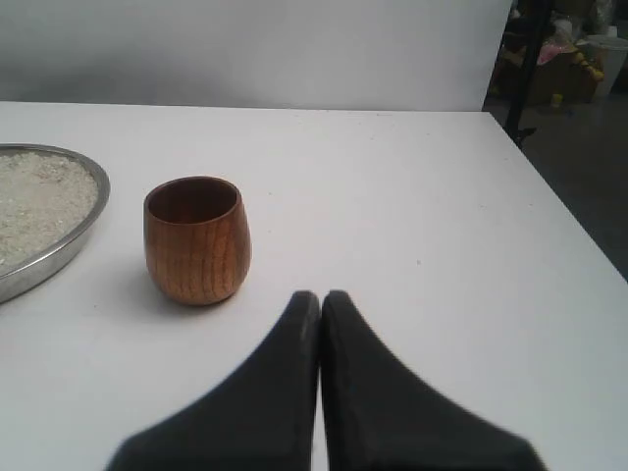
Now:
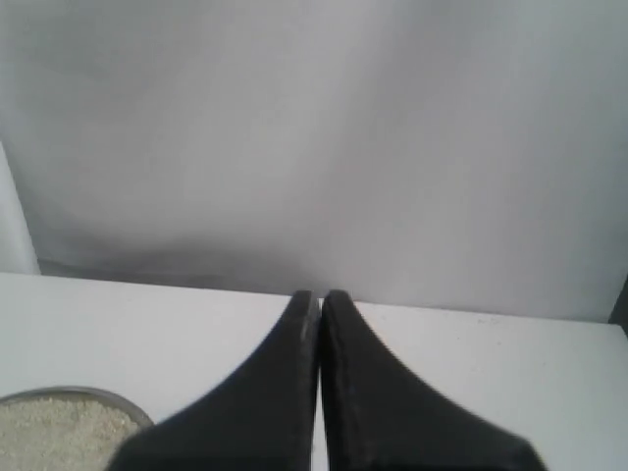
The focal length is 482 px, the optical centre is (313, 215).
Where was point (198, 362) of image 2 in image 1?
[127, 142]
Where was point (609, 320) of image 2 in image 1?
[482, 108]
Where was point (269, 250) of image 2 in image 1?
[187, 66]
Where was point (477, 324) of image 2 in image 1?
[375, 115]
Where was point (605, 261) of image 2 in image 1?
[476, 51]
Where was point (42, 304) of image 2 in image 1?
out of view
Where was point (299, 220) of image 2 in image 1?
[214, 29]
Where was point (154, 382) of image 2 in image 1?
[86, 153]
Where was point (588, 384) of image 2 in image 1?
[461, 140]
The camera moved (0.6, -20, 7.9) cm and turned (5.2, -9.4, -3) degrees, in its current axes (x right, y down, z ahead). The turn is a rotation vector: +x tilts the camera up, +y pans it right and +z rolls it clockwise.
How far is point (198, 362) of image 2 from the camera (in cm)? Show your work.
In image 1: (127, 142)
Lens distortion: small
Corrected for the turn = (127, 142) rotated by (-5.2, 9.4, 3) degrees = (217, 182)
Parallax in y = 182 - 362 = -180 px
Pixels from centre = 182 - 215 = -33 px
Depth = (focal length · move down - pixels from centre · move ahead) / parallax = (482 · (-20) - (-33) · 7.9) / (-180) = (-9640 - (-260.7)) / (-180) = -9379.3 / (-180) = 52.1 cm
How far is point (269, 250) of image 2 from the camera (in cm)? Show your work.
In image 1: (187, 66)
Lens distortion: small
Corrected for the turn = (187, 66) rotated by (-5.2, 9.4, 3) degrees = (277, 112)
Parallax in y = 112 - 250 = -138 px
Pixels from centre = 112 - 215 = -103 px
Depth = (focal length · move down - pixels from centre · move ahead) / parallax = (482 · (-20) - (-103) · 7.9) / (-138) = (-9640 - (-813.7)) / (-138) = -8826.3 / (-138) = 64.0 cm
